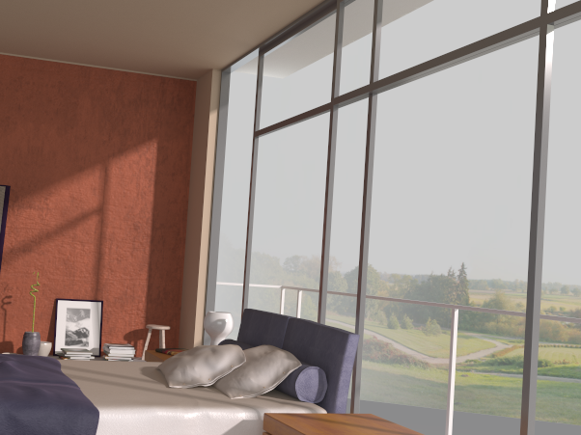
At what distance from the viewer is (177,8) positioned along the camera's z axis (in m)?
6.44

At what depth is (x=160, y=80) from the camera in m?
8.74

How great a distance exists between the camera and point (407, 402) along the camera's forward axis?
958 inches

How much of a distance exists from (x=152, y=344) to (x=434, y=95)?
17756 millimetres

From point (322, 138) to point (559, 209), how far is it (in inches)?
276

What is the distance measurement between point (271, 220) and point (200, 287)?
1778 centimetres

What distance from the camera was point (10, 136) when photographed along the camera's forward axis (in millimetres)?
8168

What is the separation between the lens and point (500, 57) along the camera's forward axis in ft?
79.7

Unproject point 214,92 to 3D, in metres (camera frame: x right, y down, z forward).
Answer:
(-0.74, -1.23, 8.35)

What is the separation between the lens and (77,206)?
27.5 ft

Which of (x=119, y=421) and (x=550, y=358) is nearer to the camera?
(x=119, y=421)

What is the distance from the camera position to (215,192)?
27.2 feet

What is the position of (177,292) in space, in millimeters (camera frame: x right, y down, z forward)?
(-1163, 772, 8725)

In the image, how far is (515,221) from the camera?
938 inches

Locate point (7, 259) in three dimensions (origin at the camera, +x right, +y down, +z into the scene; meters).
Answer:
(-2.72, 0.41, 8.12)

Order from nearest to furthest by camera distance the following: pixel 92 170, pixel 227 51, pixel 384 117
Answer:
pixel 227 51 < pixel 92 170 < pixel 384 117

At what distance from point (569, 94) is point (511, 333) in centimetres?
671

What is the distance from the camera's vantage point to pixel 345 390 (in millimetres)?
4357

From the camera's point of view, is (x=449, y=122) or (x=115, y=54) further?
(x=449, y=122)

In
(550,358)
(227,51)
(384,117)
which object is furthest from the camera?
(384,117)

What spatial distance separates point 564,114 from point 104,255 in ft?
59.4

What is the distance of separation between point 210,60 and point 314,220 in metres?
17.7

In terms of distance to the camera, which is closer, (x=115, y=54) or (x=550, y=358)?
(x=115, y=54)
